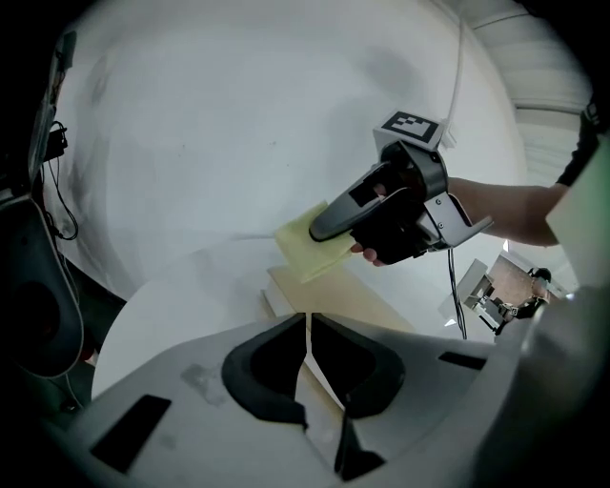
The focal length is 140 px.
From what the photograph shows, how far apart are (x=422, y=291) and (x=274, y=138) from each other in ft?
2.293

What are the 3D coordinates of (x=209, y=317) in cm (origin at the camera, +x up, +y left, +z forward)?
(-8.0, 10.4, 12.7)

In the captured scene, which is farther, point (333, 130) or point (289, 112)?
point (333, 130)

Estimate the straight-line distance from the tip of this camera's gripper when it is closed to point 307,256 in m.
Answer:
0.060

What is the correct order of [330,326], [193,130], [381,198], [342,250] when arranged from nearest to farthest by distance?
[330,326]
[381,198]
[342,250]
[193,130]

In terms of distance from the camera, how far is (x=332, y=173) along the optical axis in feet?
1.218

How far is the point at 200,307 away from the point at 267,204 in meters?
0.309

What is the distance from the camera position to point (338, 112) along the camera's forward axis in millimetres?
297

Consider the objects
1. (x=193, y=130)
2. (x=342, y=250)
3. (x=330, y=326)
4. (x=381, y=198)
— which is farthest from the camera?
(x=193, y=130)

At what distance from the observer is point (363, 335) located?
0.227 ft

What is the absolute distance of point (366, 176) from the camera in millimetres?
126

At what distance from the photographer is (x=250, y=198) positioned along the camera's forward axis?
368 mm

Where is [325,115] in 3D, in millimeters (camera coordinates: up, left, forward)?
(330, -48, 298)

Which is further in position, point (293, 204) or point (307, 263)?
point (293, 204)

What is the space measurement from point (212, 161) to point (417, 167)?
0.429 m

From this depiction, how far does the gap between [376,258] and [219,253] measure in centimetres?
23.6

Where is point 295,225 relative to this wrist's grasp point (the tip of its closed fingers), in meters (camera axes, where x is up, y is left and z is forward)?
(0.075, 0.021, 0.059)

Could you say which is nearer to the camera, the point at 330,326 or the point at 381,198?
the point at 330,326

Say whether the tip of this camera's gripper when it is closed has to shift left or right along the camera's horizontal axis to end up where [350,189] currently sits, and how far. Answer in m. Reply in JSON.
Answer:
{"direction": "right", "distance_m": 0.035}

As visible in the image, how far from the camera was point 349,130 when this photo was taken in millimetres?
321

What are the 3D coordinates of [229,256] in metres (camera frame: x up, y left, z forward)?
(-0.022, 0.130, 0.224)

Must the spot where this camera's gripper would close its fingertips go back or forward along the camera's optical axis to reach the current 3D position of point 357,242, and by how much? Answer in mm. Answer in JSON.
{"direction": "forward", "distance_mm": 48}

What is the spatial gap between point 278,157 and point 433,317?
0.621 metres

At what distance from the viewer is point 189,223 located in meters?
0.366

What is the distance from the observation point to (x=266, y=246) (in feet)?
1.002

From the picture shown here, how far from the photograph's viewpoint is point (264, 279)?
8.50 inches

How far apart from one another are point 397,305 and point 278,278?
1.010ft
